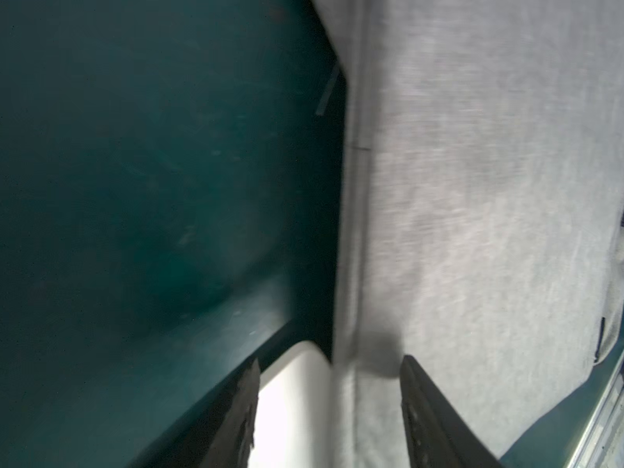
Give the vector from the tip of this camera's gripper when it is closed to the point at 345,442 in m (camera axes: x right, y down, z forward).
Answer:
(0.008, 0.035, 0.017)

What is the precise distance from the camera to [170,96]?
0.340 feet

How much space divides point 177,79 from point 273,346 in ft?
0.38

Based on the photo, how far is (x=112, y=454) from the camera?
0.11 m

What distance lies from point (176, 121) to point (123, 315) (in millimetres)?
73

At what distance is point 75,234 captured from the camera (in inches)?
3.85

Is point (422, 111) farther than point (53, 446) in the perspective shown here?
No

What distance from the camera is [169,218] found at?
10.8 centimetres

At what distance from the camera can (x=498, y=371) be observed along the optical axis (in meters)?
0.13

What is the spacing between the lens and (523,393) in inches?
5.71

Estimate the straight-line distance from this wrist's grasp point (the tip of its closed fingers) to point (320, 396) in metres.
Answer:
0.05

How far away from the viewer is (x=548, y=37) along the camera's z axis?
9.0 centimetres

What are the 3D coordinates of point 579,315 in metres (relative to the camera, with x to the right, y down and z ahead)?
(0.174, 0.050, 0.158)

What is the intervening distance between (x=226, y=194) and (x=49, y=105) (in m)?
0.06

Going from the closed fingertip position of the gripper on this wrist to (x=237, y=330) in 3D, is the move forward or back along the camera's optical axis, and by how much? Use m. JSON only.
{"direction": "forward", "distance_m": 0.027}

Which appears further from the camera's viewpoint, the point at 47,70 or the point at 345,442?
the point at 345,442

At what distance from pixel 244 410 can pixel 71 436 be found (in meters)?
0.07

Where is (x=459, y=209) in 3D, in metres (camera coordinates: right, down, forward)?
(0.054, -0.009, 0.092)

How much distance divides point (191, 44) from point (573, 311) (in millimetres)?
242

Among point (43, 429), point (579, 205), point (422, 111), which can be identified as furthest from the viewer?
point (579, 205)

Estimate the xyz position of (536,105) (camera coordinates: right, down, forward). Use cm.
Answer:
(8.7, -4.7, 9.4)

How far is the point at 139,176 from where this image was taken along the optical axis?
10.3 cm

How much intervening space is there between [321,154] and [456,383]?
0.12 meters

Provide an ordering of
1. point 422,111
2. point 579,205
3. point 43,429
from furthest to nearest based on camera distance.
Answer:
1. point 579,205
2. point 43,429
3. point 422,111

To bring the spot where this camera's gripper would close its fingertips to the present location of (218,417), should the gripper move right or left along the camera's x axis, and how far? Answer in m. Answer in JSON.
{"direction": "left", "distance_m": 0.031}

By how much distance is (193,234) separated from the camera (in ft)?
0.37

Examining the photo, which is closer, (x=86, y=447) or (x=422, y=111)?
(x=422, y=111)
